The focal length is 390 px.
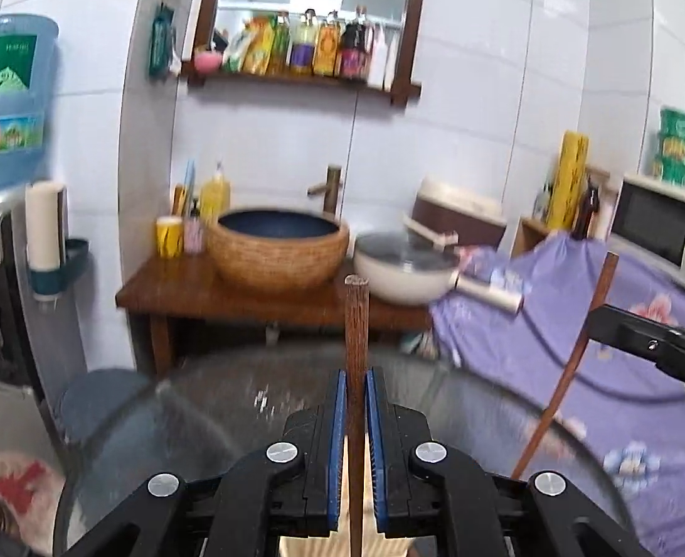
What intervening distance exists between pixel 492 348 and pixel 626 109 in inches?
39.11

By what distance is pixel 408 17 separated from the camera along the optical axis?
1.040m

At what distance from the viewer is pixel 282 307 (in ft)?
2.962

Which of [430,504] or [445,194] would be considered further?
[445,194]

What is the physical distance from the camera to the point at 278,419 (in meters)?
0.554

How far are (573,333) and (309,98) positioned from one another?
1053 millimetres

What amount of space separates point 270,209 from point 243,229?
5.14 inches

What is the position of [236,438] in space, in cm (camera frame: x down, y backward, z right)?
(22.7, -50.1, -15.3)

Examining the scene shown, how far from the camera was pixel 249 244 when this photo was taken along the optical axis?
866 millimetres

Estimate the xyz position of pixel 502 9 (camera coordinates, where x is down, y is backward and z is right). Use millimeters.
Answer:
(-987, -1063, 574)

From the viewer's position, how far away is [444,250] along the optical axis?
1.028m

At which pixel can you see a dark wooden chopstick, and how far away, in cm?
[357,333], 11.6 cm

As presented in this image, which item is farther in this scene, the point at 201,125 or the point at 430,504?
the point at 201,125

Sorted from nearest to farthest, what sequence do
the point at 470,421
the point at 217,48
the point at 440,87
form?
the point at 470,421 < the point at 217,48 < the point at 440,87

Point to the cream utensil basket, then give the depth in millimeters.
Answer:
(339, 552), 297 millimeters

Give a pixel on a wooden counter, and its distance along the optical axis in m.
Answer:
(246,296), 0.924 m

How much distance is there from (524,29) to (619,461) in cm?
142.1

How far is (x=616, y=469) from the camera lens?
1.952 feet

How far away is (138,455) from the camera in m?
0.429

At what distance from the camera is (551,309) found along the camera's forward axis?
3.083 feet
